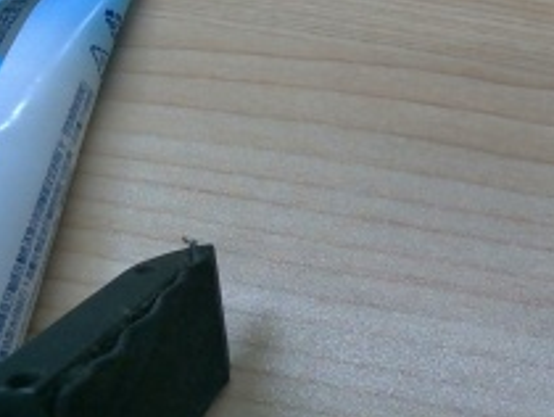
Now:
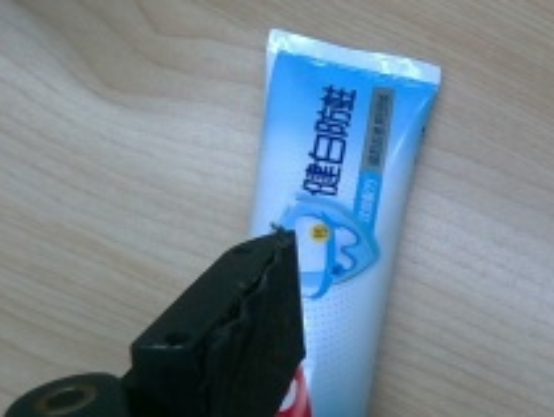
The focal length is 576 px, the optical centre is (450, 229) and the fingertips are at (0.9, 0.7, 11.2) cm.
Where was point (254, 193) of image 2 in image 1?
out of view
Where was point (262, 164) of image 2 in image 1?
out of view
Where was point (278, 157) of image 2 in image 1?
out of view
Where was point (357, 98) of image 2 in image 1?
out of view
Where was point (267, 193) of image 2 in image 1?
out of view
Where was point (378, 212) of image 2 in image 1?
out of view
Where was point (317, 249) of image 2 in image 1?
out of view
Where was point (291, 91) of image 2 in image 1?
out of view
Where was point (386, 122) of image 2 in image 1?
[32, 0]
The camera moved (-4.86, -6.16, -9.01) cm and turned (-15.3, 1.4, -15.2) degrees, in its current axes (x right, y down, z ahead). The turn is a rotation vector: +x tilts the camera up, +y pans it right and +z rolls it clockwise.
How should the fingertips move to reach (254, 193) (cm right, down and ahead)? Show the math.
In image 1: out of view, so can't triangulate
Estimated depth ≈ 17.4 cm
Right of the camera = (x - centre x) × depth / focal length = (254 - 450) × 17.4 / 576 = -5.9 cm
Down from the camera = (y - centre y) × depth / focal length = (193 - 229) × 17.4 / 576 = -1.1 cm
From the fingertips = (right, down, depth) - fingertips = (-5.9, -1.1, 17.4) - (0.9, 0.7, 11.2) = (-6.8, -1.8, 6.2) cm
Between the fingers? no
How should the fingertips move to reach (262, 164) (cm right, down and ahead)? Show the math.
In image 1: out of view, so can't triangulate
Estimated depth ≈ 17.4 cm
Right of the camera = (x - centre x) × depth / focal length = (262 - 450) × 17.4 / 576 = -5.7 cm
Down from the camera = (y - centre y) × depth / focal length = (164 - 229) × 17.4 / 576 = -2.0 cm
From the fingertips = (right, down, depth) - fingertips = (-5.7, -2.0, 17.4) - (0.9, 0.7, 11.2) = (-6.6, -2.7, 6.2) cm
Between the fingers? no
